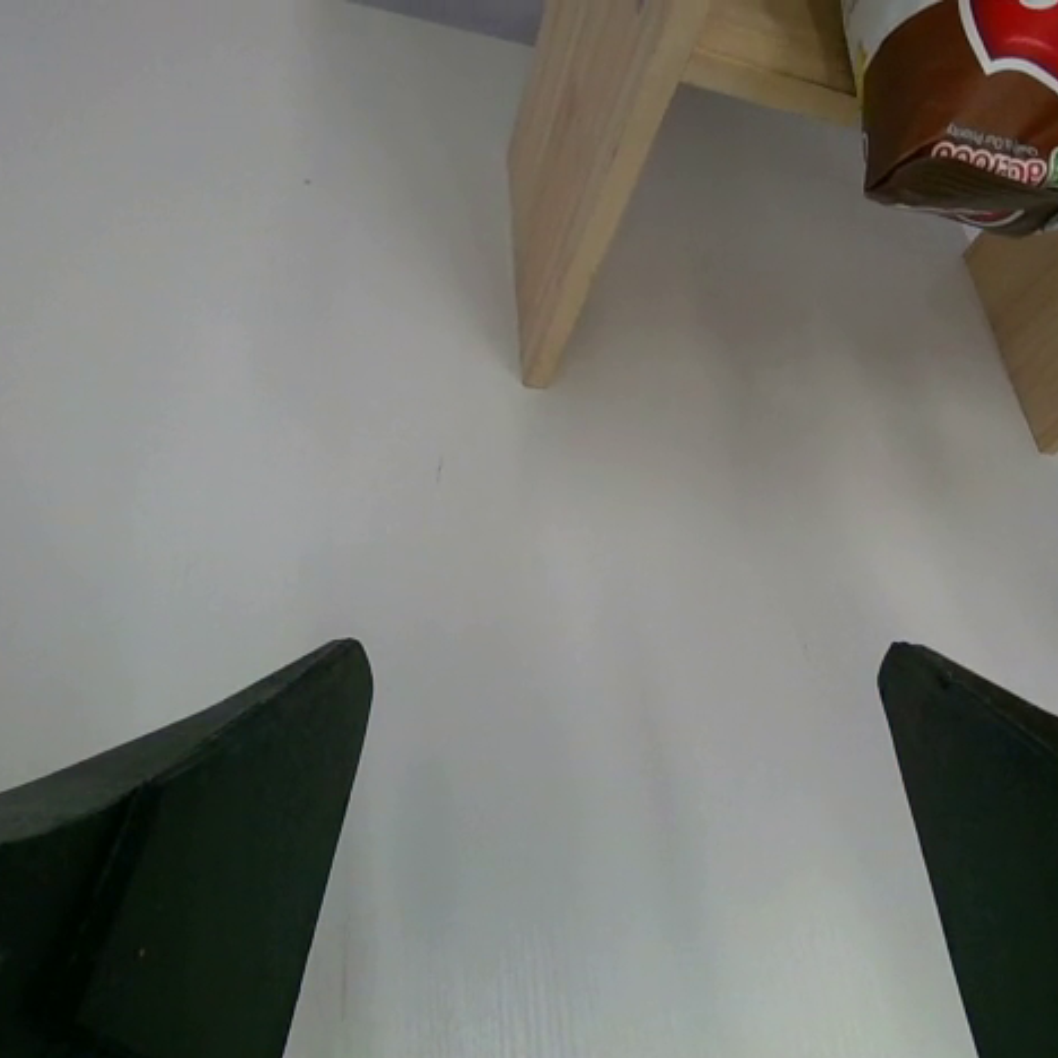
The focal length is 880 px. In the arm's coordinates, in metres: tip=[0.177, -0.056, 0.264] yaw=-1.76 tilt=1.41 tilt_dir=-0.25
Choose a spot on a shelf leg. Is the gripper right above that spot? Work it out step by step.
Shelf leg: pixel (611, 57)
Spot straight below the gripper: (422, 897)
Gap right in the image ≈ 0.014 m
Gap up in the image ≈ 0.324 m
Image right, in the arm's axes = (cos(yaw), sin(yaw)) = (cos(-1.76), sin(-1.76)) = (-0.188, -0.982)
Image up, in the arm's axes = (-sin(yaw), cos(yaw)) = (0.982, -0.188)
Move = gap right × image right + gap up × image up = 0.014 × (-0.188, -0.982) + 0.324 × (0.982, -0.188) = (0.316, -0.075) m
Goal = tip + move = (0.177, -0.056) + (0.316, -0.075) = (0.493, -0.131) m
Length of the move = √(0.316² + (-0.075)²) = 0.325 m
Lined up (within 0.02 m)? 0.325 ≥ 0.02, so no
